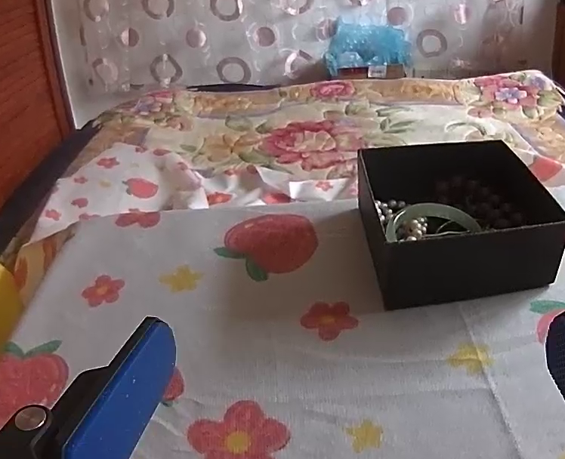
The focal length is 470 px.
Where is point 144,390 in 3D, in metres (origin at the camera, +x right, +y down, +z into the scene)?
(-0.033, 0.037, 0.101)

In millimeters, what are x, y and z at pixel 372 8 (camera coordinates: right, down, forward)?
(386, -1010, 1928)

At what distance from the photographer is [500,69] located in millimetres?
1947

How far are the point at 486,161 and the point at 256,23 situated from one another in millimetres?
1841

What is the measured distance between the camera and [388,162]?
0.37 m

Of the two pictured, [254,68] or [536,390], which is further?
[254,68]

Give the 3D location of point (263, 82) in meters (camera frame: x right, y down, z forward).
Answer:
(-0.103, -0.684, 2.113)

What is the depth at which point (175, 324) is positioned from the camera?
0.31 m

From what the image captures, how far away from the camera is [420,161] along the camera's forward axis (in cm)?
36.7

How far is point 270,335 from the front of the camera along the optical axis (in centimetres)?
29.3

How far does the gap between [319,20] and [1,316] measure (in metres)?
1.86

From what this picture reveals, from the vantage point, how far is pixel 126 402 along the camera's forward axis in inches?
3.59

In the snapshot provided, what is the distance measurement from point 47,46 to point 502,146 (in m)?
1.23

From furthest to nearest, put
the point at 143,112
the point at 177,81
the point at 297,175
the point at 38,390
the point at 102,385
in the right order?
the point at 177,81 → the point at 143,112 → the point at 297,175 → the point at 38,390 → the point at 102,385

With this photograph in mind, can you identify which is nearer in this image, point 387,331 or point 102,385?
point 102,385

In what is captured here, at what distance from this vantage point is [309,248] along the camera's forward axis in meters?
0.36

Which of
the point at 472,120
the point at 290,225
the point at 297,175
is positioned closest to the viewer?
the point at 290,225

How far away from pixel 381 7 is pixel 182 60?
960mm

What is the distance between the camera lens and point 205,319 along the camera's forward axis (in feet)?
1.02

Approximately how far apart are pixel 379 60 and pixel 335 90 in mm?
572

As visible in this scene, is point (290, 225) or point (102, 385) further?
point (290, 225)

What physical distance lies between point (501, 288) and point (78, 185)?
0.87m

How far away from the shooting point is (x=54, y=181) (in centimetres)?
95.9
